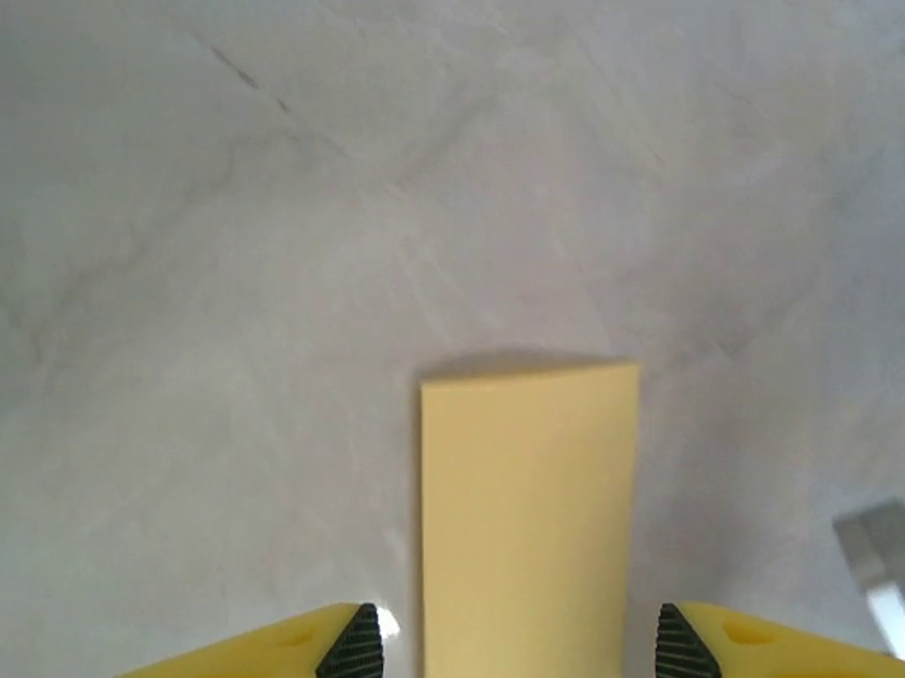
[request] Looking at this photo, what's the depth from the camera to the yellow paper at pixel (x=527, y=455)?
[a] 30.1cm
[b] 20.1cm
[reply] [b] 20.1cm
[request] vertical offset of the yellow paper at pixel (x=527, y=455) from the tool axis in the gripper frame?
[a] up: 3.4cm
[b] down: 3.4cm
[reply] [b] down: 3.4cm
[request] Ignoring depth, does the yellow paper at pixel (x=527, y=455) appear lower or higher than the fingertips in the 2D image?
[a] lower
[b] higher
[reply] [b] higher
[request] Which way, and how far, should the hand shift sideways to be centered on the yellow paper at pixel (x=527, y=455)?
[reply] Right: 0.4cm.
